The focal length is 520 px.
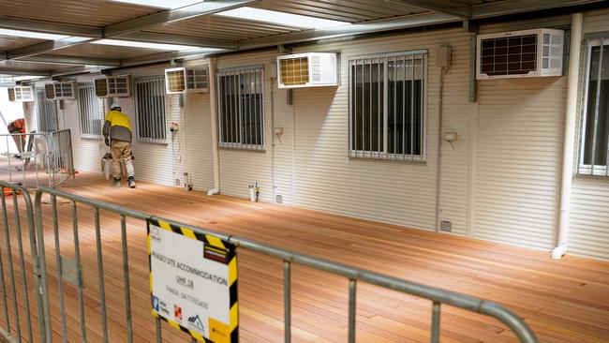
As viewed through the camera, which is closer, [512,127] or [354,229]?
[512,127]

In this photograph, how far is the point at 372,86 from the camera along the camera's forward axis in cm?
714

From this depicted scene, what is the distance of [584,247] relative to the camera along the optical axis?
217 inches

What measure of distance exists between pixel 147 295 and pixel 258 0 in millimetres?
2927

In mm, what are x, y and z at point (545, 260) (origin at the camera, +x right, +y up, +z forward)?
(2555, -938, 5473)

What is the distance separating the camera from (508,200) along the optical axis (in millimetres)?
6031

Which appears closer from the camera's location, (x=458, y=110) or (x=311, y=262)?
(x=311, y=262)

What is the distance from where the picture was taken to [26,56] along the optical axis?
9.31 m

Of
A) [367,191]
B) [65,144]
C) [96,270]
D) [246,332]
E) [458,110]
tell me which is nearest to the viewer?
[246,332]

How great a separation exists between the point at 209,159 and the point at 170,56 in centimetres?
212

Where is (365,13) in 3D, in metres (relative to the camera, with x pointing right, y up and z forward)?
(0.75, 1.94, 6.34)

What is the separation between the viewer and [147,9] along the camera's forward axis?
240 inches

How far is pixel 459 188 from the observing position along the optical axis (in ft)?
21.1

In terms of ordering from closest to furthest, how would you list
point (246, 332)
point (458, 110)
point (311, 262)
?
point (311, 262) → point (246, 332) → point (458, 110)

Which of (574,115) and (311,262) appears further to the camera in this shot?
(574,115)

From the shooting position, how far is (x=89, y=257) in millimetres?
5844

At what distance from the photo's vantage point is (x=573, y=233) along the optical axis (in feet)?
18.2

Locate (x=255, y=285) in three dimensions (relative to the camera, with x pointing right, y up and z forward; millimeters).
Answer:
(-459, -1063, 4824)

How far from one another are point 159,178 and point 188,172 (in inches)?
46.1

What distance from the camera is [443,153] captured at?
6.53m

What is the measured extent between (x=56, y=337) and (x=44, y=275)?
2.66 ft

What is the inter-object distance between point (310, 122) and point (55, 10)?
3821 mm

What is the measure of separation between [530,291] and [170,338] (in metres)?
3.07
